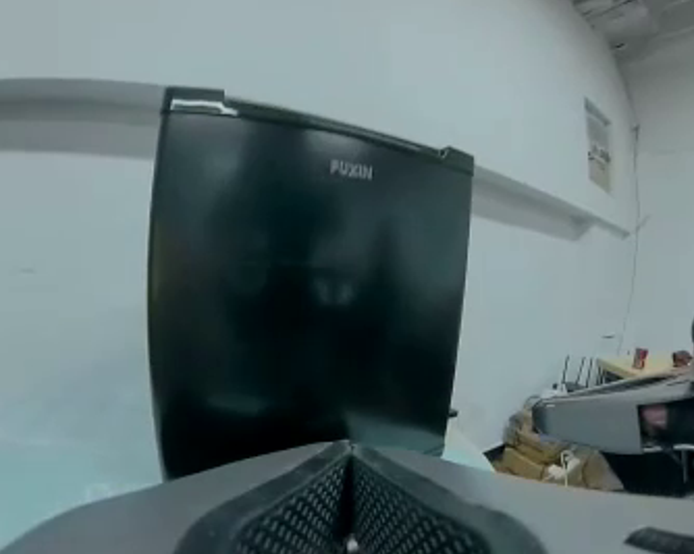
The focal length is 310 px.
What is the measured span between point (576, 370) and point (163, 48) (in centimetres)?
269.6

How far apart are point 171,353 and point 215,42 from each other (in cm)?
83.7

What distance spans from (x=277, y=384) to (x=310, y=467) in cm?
25.7

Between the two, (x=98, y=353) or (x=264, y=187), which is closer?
(x=264, y=187)

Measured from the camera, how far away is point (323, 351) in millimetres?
347

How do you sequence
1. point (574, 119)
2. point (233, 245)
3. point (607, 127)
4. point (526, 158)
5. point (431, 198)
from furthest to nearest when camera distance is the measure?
point (607, 127) → point (574, 119) → point (526, 158) → point (431, 198) → point (233, 245)

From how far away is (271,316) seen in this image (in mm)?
321

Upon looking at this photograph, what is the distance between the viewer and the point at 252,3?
0.718 m

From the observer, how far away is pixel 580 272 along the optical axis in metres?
1.753

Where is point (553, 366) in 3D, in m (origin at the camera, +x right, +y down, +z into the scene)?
(1.298, 0.559, 1.704)

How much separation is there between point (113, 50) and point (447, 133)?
1056mm

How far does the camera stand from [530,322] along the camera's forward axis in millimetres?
1547

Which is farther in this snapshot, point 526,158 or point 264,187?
point 526,158

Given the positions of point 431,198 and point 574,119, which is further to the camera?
point 574,119

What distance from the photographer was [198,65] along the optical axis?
68.8cm

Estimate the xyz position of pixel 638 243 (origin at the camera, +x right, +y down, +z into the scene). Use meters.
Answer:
(2.274, -0.275, 1.900)

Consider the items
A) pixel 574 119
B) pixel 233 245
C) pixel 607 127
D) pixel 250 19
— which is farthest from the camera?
pixel 607 127

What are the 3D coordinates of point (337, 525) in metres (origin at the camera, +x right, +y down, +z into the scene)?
(-0.004, 0.086, 0.091)

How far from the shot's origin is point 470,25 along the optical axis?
1061 mm

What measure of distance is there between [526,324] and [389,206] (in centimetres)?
152.2

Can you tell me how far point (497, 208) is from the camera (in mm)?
1359

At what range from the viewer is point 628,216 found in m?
1.865

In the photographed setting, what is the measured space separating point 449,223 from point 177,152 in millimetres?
335
